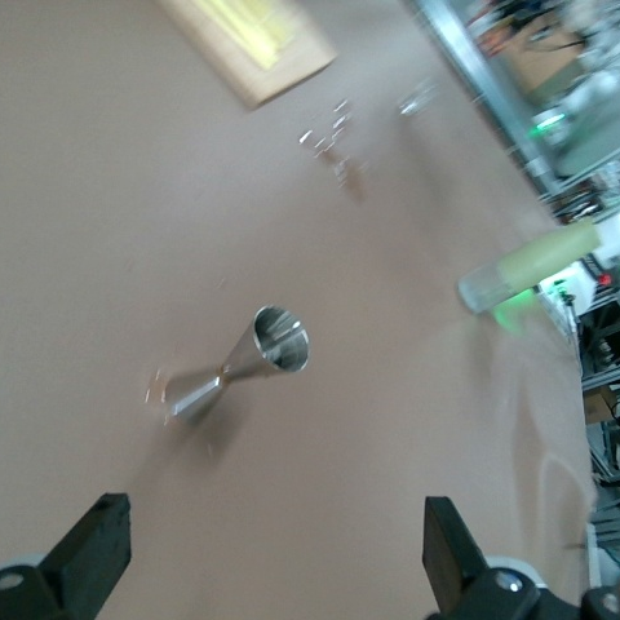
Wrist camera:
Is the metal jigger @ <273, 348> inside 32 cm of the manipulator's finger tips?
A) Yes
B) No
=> A
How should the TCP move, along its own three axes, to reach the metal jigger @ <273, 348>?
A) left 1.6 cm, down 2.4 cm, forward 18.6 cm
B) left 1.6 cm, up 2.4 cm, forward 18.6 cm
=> B
